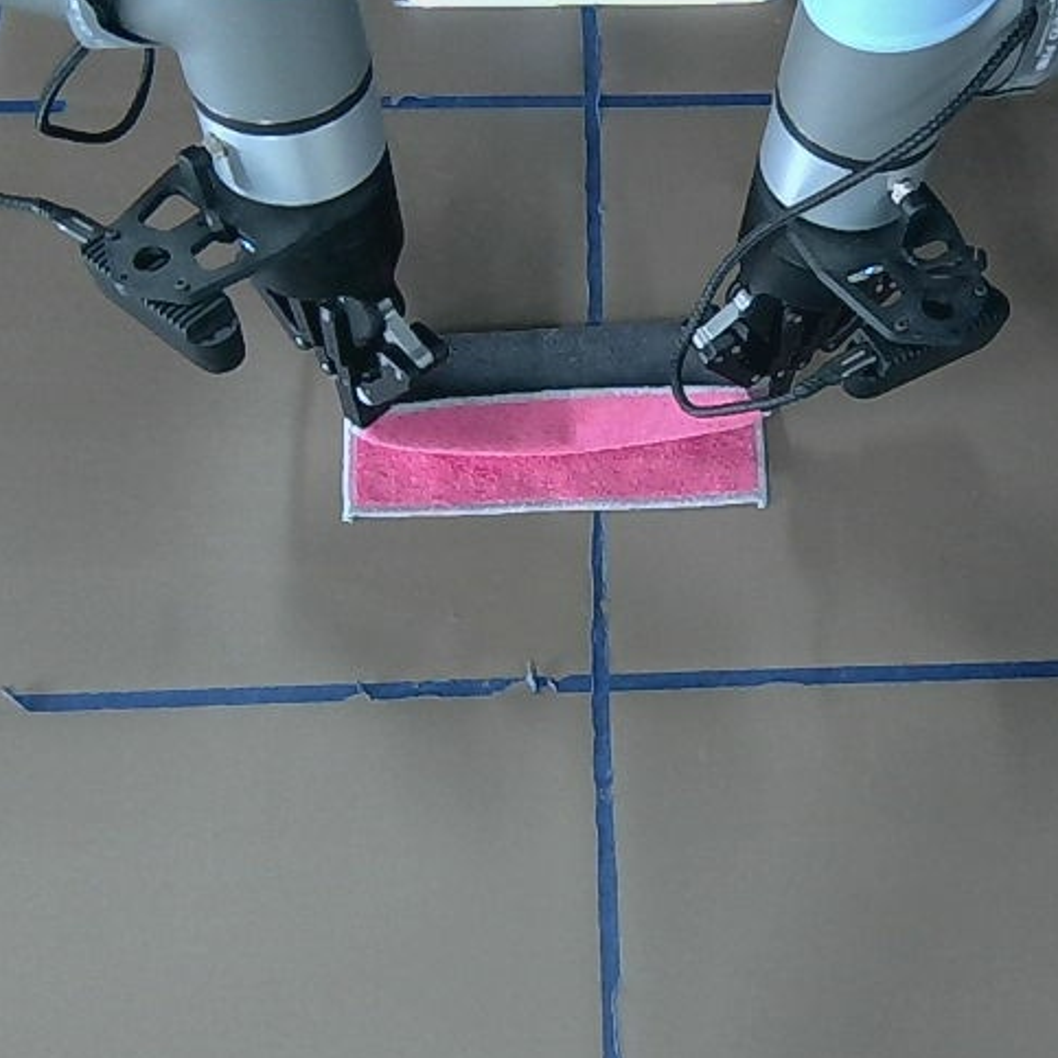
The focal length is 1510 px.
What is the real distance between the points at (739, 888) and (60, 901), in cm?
35.0
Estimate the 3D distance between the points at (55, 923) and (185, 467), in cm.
26.0
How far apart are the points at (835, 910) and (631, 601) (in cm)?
20.1
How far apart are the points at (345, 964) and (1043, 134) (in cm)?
67.3
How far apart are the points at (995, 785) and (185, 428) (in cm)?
50.6
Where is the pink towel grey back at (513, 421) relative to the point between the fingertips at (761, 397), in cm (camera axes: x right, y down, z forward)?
-14.2, 1.3, 1.2
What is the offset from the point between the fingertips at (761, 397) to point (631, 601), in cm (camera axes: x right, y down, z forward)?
-7.3, 11.5, -0.8
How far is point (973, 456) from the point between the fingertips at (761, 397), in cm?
13.9
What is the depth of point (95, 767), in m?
0.804
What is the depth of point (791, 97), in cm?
63.9
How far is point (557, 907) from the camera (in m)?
0.784
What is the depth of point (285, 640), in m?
0.837
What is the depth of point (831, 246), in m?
0.679
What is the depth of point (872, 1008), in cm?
77.2
